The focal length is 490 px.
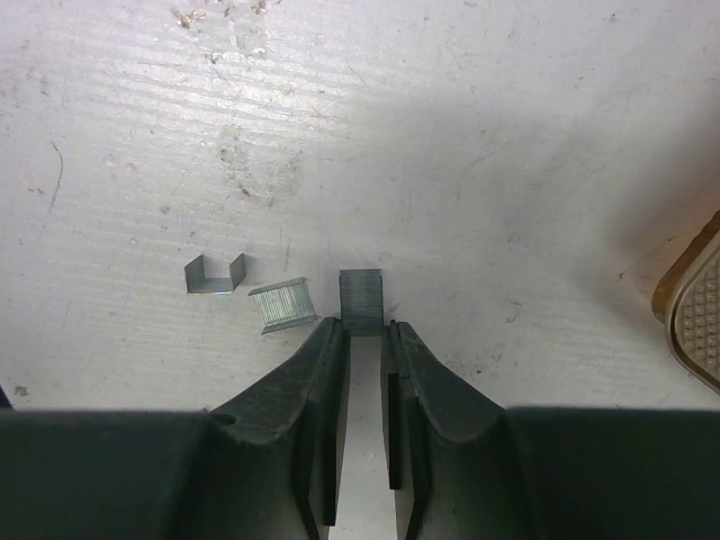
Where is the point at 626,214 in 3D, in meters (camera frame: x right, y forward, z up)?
(0.080, 0.144, 0.017)

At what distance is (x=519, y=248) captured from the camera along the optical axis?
14.6 cm

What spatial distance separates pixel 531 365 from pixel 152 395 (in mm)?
121

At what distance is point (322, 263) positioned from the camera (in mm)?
147

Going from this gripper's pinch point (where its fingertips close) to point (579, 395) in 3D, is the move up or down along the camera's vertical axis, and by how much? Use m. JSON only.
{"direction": "down", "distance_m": 0.023}

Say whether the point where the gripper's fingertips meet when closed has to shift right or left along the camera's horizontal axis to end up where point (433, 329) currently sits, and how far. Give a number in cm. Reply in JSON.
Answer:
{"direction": "right", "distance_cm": 2.2}

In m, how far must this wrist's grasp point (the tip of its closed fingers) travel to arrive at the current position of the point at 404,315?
0.013

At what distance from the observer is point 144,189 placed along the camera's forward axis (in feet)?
0.463

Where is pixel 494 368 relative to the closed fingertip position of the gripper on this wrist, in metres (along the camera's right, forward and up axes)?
(0.042, 0.006, -0.014)

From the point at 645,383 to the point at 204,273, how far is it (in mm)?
145

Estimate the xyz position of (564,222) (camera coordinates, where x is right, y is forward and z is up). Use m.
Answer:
(0.061, 0.144, 0.014)

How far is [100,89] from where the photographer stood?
135 millimetres

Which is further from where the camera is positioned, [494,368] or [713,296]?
[494,368]

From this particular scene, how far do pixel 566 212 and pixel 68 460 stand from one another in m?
0.141

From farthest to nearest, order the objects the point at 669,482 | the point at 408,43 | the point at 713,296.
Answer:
1. the point at 408,43
2. the point at 713,296
3. the point at 669,482

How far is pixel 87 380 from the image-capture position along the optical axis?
155 millimetres

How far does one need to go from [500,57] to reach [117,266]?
12.6 centimetres

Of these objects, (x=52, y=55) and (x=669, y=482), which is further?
(x=52, y=55)

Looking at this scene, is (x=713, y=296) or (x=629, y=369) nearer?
(x=713, y=296)

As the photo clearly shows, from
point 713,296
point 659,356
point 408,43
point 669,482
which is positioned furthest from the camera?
point 659,356

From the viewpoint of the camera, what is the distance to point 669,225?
0.145 meters

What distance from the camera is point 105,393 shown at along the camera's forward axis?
15.6 centimetres

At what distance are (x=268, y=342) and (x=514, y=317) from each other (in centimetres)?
7.7

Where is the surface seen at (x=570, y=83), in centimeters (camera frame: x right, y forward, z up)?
(6.0, 13.5, 5.3)

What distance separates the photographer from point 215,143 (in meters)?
0.138

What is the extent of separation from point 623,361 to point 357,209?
0.326 ft

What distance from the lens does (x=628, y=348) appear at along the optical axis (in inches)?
6.07
